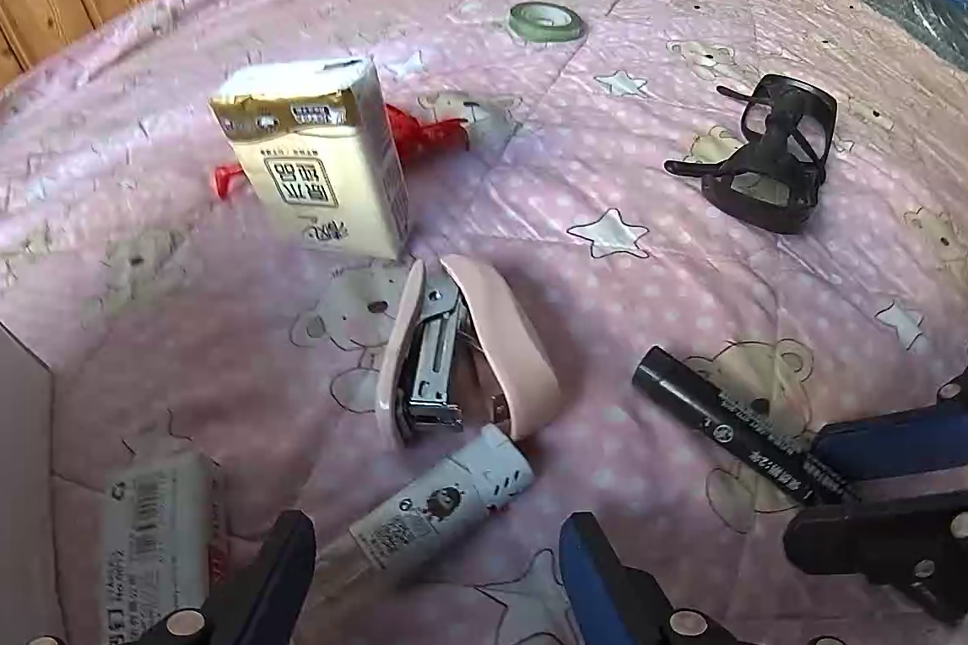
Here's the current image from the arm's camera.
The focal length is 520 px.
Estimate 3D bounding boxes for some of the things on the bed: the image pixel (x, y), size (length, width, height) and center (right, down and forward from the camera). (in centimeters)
1. pink stapler: [462, 315]; [5.4, 4.4, 2.3]; [-0.3, 0.8, 14.5] cm

